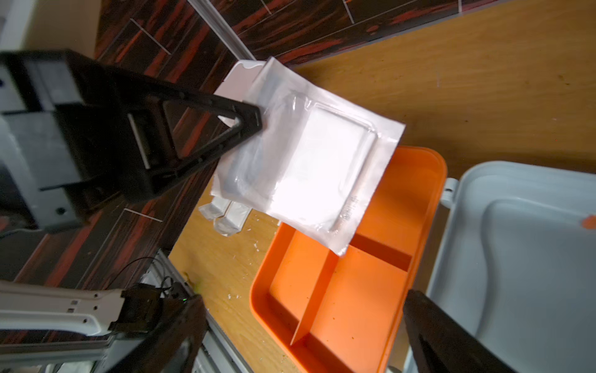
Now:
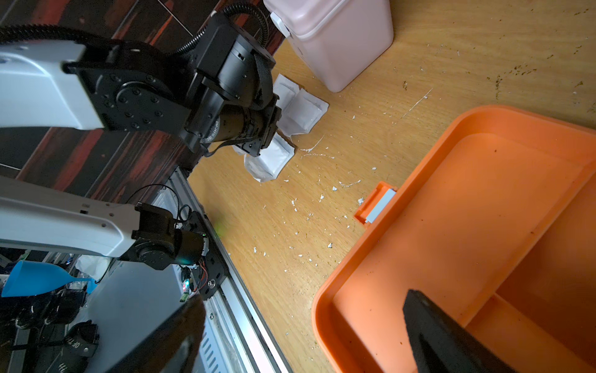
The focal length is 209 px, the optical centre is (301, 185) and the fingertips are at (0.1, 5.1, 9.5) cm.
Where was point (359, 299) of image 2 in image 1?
[284, 282]
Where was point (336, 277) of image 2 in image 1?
[263, 270]
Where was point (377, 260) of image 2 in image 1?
[291, 252]
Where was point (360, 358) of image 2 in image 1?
[287, 321]
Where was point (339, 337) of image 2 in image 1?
[273, 313]
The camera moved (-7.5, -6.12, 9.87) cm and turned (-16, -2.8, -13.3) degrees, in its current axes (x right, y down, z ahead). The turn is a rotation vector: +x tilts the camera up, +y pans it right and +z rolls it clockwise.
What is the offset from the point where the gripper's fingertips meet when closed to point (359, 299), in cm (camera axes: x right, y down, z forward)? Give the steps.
In image 1: (284, 282)
Lens distortion: small
With the camera's turn undone = (284, 282) rotated by (16, 2.8, 13.3) degrees = (282, 213)
Parallax in y = 213 − 299 = -86 px
Pixels from centre = 213 − 185 = 28 px
Depth = (focal length × move down − pixels from centre × move ahead) / parallax = (209 × (-6.12) − 28 × 9.87) / (-86) = (-1279.08 − 276.36) / (-86) = -1555.44 / (-86) = 18.1 cm
Right of the camera ≈ 5.0 cm
Down from the camera ≈ 9.3 cm
From the fingertips = (right, down, depth) − fingertips = (5.0, 9.3, 18.1) − (0.1, 5.1, 9.5) = (4.9, 4.2, 8.6) cm
Between the fingers? no
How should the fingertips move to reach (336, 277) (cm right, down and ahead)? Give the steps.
In image 1: (263, 270)
Lens distortion: small
With the camera's turn undone = (263, 270) rotated by (16, 2.8, 13.3) degrees = (265, 199)
Parallax in y = 199 − 277 = -78 px
Pixels from centre = 199 − 185 = 14 px
Depth = (focal length × move down − pixels from centre × move ahead) / parallax = (209 × (-6.12) − 14 × 9.87) / (-78) = (-1279.08 − 138.18) / (-78) = -1417.26 / (-78) = 18.2 cm
Right of the camera ≈ 3.0 cm
Down from the camera ≈ 7.5 cm
From the fingertips = (right, down, depth) − fingertips = (3.0, 7.5, 18.2) − (0.1, 5.1, 9.5) = (2.9, 2.4, 8.7) cm
Between the fingers? no
